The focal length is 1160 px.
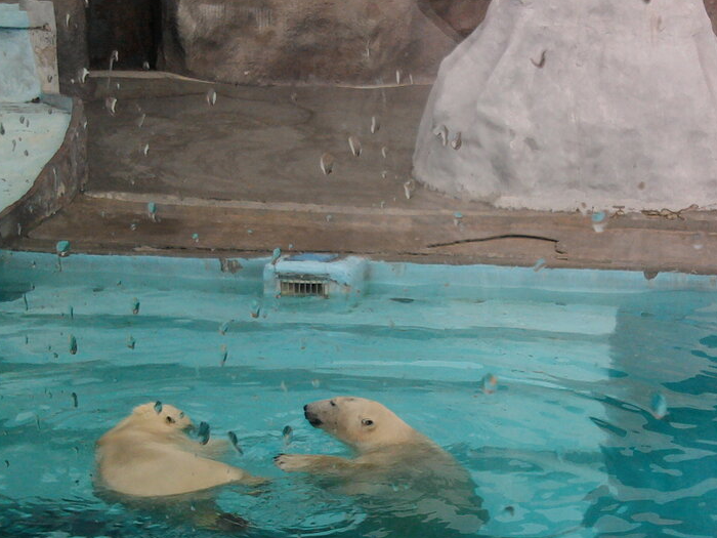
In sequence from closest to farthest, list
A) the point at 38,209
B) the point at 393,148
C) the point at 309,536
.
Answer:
the point at 309,536
the point at 38,209
the point at 393,148

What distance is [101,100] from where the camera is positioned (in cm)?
1153

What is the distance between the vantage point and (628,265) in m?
6.96

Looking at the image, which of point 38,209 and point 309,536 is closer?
point 309,536

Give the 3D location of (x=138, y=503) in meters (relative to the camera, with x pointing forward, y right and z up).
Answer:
(3.83, -0.72, -0.77)

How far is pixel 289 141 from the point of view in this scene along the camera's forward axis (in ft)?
34.3

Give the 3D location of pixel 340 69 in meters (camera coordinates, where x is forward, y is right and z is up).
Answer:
(13.25, -0.19, 2.24)

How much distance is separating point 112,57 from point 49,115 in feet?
18.6

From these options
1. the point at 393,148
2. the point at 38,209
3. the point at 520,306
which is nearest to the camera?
the point at 520,306

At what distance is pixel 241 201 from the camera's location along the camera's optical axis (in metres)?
8.60

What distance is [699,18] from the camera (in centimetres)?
916

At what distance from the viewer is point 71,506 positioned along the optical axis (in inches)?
155

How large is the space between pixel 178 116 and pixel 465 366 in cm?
624

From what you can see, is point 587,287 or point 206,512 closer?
point 206,512

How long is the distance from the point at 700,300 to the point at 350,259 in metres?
2.04

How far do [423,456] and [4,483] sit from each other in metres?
1.49

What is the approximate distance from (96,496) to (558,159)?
221 inches

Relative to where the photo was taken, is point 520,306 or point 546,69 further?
point 546,69

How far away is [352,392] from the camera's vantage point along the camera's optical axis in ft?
17.2

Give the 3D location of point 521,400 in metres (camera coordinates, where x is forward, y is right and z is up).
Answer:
(5.15, 0.73, -0.59)

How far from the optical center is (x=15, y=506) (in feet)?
13.0

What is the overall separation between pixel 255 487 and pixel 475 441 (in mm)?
1103

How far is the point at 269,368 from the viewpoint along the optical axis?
5547 mm
